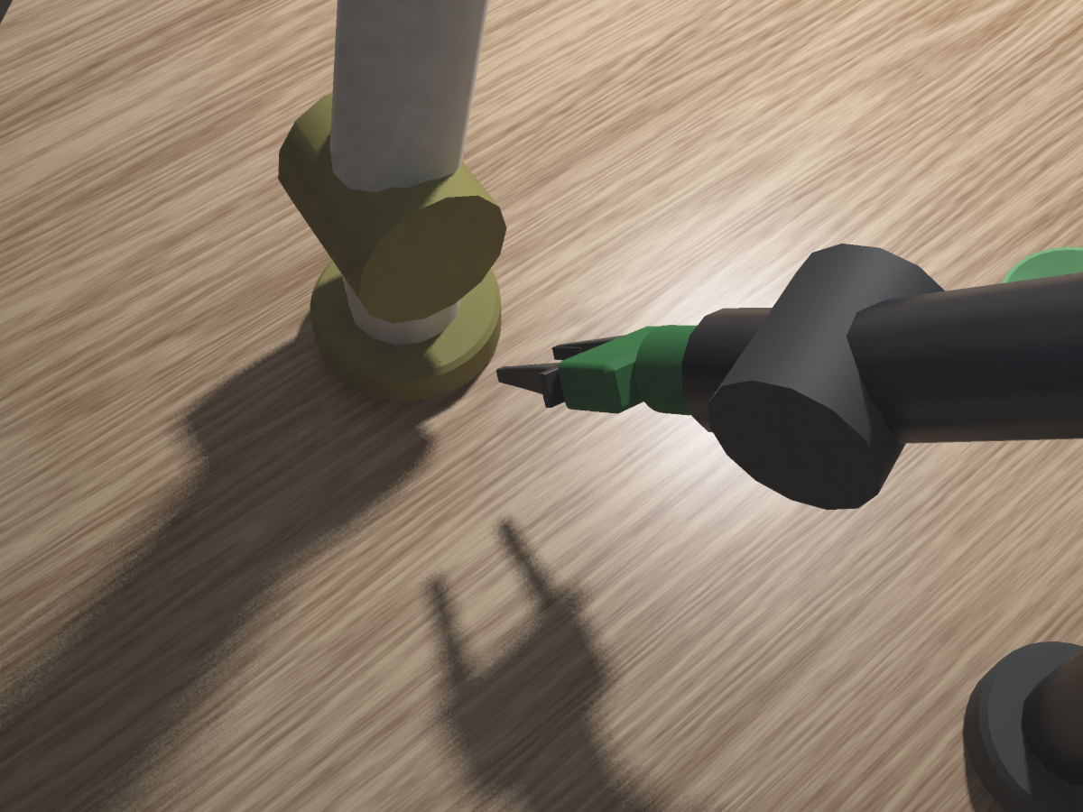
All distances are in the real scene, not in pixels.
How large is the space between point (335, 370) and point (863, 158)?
49.4 centimetres

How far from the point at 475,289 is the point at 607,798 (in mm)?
380

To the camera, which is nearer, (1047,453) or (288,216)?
(1047,453)

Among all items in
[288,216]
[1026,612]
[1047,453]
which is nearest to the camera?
[1026,612]

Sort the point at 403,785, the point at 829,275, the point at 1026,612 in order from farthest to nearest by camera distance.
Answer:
the point at 1026,612
the point at 403,785
the point at 829,275

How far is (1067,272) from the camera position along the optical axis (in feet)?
2.946

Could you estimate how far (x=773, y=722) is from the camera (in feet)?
2.351

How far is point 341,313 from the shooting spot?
83.9cm

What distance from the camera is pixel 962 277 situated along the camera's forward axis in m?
0.910

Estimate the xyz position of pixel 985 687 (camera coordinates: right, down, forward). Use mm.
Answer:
(276, 175, 698)

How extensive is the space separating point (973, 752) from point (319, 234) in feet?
1.738

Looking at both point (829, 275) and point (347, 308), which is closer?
point (829, 275)

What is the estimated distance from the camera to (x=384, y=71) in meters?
0.628

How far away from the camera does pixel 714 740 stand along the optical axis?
710 millimetres

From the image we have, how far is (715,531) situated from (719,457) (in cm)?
6.0

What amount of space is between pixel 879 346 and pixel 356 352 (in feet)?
1.427

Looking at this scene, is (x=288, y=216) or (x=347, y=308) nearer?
(x=347, y=308)

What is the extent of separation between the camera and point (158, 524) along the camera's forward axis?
0.784 metres

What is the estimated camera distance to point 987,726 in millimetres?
682

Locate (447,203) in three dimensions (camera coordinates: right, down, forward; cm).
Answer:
(-5.8, -12.5, 69.4)

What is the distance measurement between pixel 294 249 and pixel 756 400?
51.8 centimetres

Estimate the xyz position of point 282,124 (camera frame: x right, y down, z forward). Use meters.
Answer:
(-0.229, -0.249, 0.991)

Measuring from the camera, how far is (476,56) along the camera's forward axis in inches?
25.65
